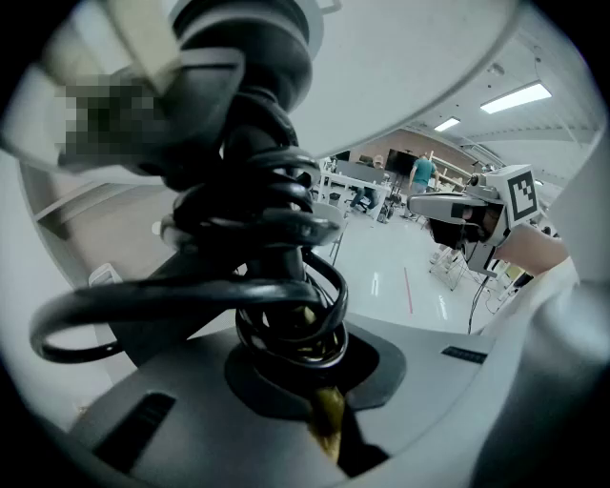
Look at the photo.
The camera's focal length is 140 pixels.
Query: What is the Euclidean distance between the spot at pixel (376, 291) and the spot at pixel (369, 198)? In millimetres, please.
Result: 2040
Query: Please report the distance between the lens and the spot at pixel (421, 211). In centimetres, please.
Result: 16.8
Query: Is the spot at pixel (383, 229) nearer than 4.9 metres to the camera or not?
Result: yes
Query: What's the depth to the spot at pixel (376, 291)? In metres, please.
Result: 1.488
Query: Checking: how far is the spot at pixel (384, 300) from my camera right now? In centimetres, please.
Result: 138.9
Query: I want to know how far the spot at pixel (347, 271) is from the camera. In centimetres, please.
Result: 171.0
